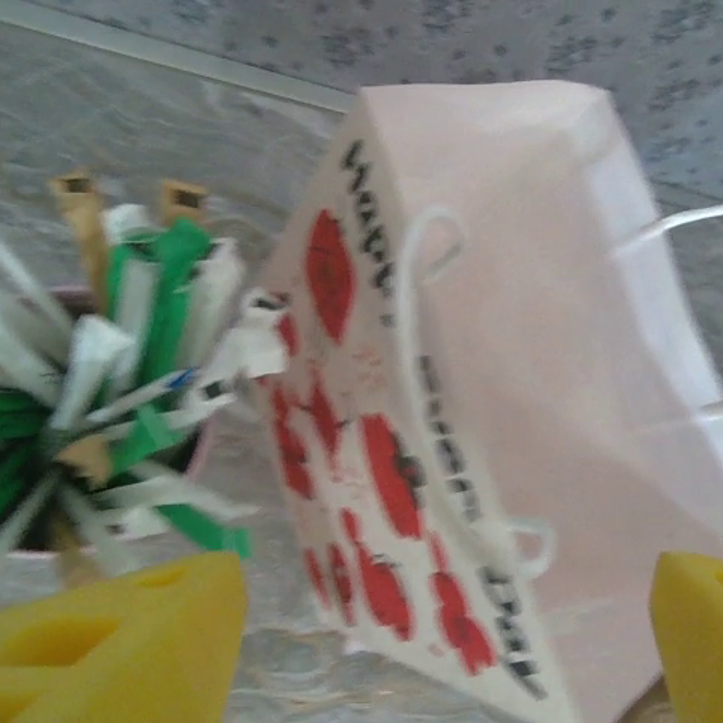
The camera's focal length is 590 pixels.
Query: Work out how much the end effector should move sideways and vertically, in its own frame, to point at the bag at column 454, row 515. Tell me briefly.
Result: You'd move 0.2 cm right and 5.9 cm down.
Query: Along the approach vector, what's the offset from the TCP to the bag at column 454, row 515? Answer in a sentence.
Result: To be level with the bag at column 454, row 515, the gripper must still advance 8.6 cm.
